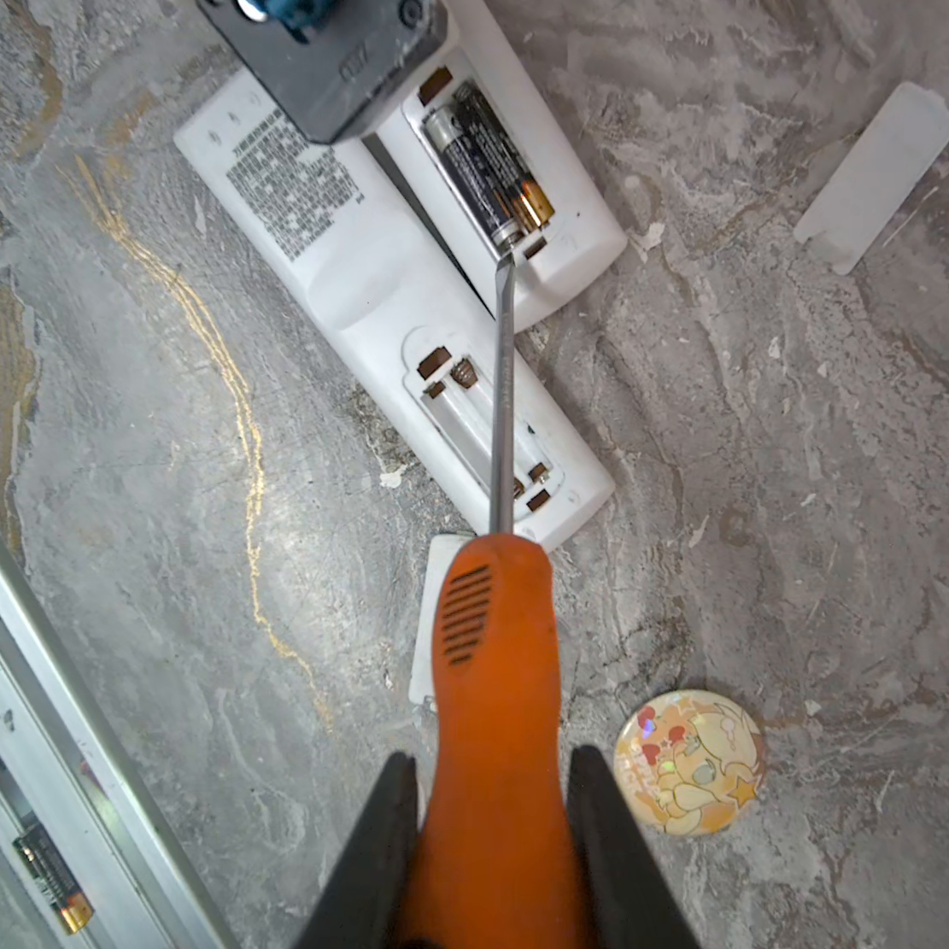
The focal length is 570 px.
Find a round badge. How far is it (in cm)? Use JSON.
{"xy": [688, 755], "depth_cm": 21.8}
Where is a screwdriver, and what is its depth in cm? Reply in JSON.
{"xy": [495, 901], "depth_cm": 6.5}
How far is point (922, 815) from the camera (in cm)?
22.8
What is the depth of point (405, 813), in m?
0.078
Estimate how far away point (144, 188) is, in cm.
20.5
